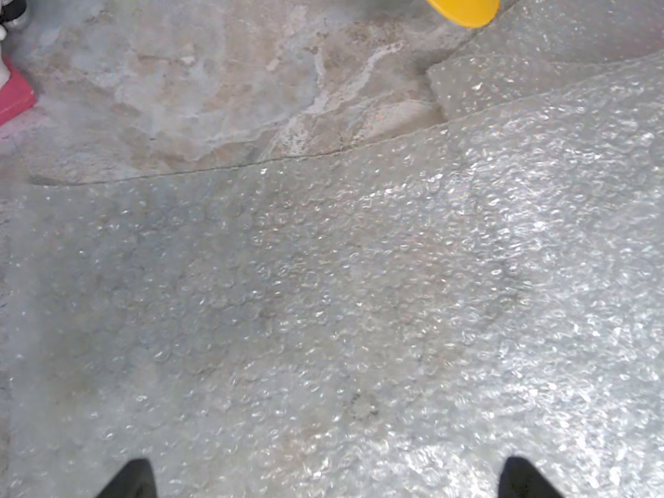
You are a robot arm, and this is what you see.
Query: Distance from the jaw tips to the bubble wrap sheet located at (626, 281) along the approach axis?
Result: 176 mm
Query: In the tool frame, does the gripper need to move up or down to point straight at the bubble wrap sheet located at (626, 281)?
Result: Down
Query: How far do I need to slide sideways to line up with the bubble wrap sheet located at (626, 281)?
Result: Right by 187 mm
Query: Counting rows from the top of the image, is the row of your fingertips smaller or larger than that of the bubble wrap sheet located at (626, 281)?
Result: Larger
